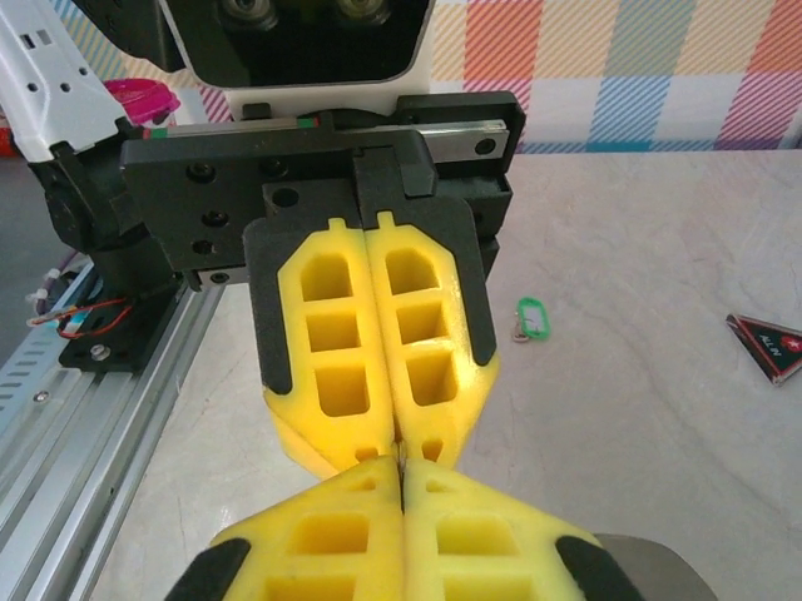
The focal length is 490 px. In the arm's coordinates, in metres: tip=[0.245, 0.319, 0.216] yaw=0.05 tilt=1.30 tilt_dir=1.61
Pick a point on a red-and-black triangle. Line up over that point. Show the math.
Red-and-black triangle: pixel (775, 344)
Spot straight below the gripper: below the image
Gap right in the image ≈ 0.287 m
Gap up in the image ≈ 0.207 m
Image right, in the arm's axes = (cos(yaw), sin(yaw)) = (cos(0.05), sin(0.05)) = (0.999, 0.050)
Image up, in the arm's axes = (-sin(yaw), cos(yaw)) = (-0.050, 0.999)
Move = gap right × image right + gap up × image up = 0.287 × (0.999, 0.050) + 0.207 × (-0.050, 0.999) = (0.276, 0.221) m
Target = tip + move = (0.245, 0.319) + (0.276, 0.221) = (0.521, 0.540) m
Distance to move = √(0.276² + 0.221²) = 0.354 m
Lined up before the move (within 0.02 m)? 0.354 ≥ 0.02, so no
